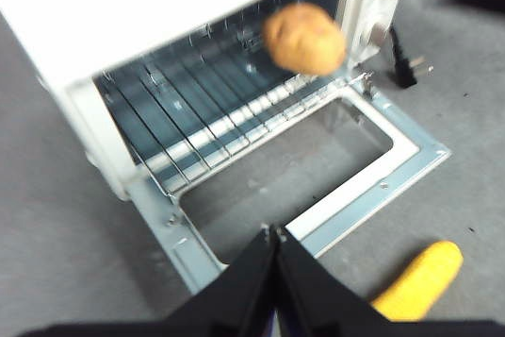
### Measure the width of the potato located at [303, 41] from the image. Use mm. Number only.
67

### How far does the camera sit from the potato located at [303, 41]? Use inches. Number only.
15.5

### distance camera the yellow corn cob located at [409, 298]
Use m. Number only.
0.377

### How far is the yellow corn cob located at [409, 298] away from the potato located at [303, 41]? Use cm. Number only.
24.9

